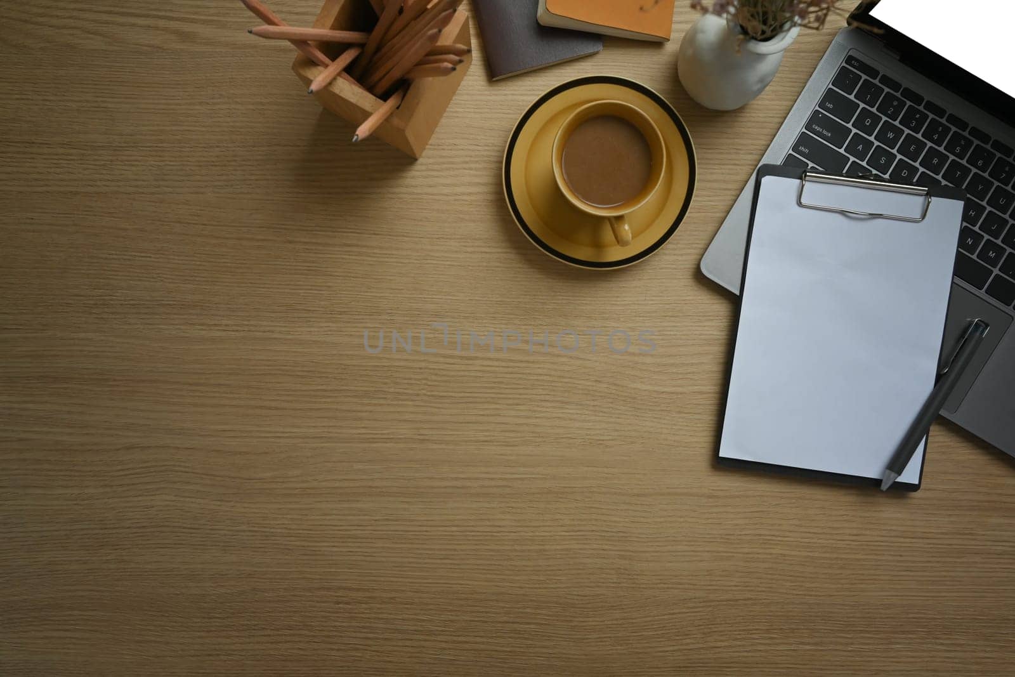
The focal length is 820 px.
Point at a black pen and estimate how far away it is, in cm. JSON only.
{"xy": [936, 400], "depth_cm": 61.2}
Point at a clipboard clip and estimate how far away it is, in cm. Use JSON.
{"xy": [867, 184], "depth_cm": 62.0}
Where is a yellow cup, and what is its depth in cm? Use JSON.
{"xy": [654, 177], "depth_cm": 58.6}
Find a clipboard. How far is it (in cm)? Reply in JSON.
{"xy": [838, 323], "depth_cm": 62.5}
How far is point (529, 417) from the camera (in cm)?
64.1
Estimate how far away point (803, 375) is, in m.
0.63
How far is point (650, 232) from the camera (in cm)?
62.1
